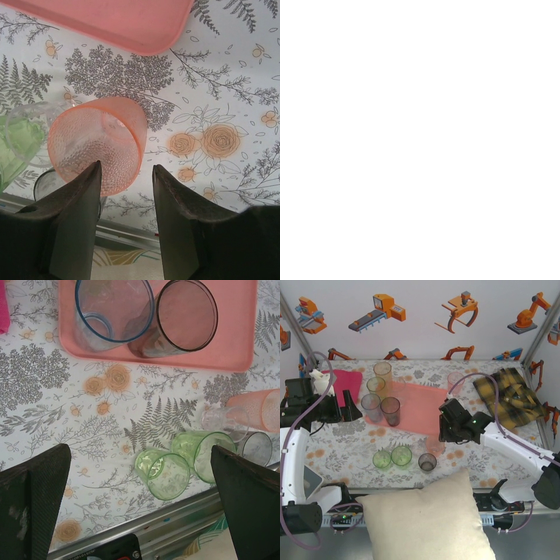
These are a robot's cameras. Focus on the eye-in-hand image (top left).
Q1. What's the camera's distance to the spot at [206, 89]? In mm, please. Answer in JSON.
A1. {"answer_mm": 237}

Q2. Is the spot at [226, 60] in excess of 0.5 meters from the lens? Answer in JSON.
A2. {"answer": false}

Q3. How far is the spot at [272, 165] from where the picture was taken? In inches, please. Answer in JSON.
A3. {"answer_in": 10.0}

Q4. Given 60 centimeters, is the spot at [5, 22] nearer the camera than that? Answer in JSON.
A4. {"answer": true}

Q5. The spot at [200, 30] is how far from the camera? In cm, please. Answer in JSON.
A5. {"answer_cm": 21.8}

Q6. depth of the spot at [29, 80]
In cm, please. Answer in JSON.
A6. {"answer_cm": 26.9}

